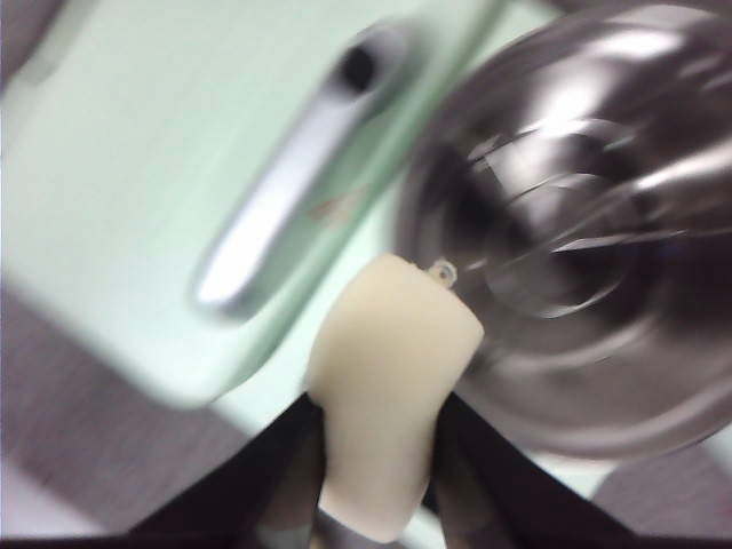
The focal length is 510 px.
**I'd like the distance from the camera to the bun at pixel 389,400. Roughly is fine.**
102mm.

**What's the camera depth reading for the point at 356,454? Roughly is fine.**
The camera is 103mm from the point at 356,454.

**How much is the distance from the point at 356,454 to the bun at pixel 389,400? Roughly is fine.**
Somewhere around 13mm.

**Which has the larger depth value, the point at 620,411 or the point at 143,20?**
I'd go with the point at 143,20.

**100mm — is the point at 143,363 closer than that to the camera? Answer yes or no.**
no

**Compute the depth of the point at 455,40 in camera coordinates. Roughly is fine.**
Looks like 227mm.

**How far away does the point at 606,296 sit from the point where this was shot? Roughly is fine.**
It's roughly 226mm from the lens.

